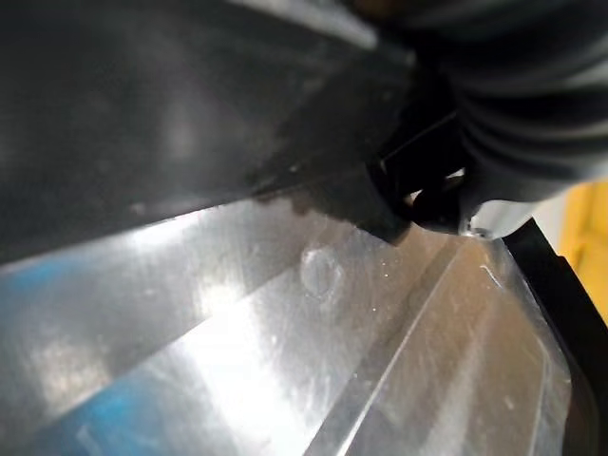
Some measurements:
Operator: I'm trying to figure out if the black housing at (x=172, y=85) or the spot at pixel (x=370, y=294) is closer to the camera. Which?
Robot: the black housing at (x=172, y=85)
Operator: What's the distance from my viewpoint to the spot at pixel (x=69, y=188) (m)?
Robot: 0.040 m
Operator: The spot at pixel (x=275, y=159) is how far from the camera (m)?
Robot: 0.058 m
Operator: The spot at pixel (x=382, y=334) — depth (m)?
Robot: 0.086 m
